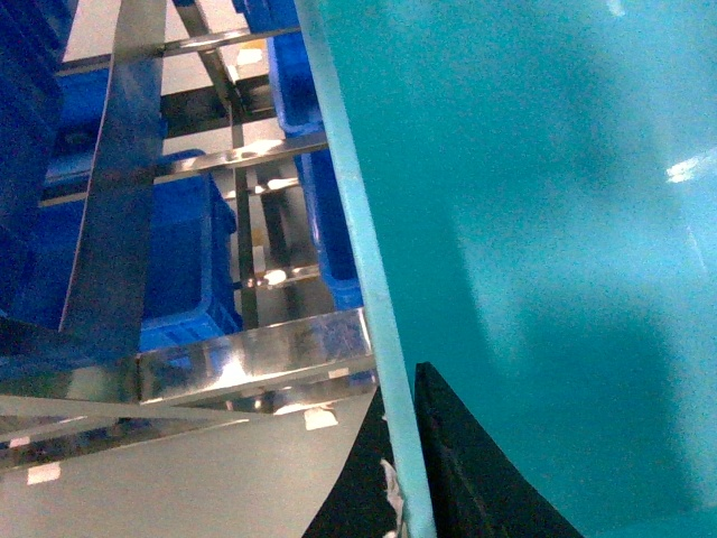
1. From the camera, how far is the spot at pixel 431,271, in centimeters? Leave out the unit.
16.1
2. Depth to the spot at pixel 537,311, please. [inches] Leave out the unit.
6.4
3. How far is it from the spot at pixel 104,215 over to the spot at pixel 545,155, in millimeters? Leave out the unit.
318
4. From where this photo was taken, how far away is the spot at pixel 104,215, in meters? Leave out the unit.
0.345
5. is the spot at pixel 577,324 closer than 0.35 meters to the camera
yes
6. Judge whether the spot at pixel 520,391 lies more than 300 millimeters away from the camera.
no
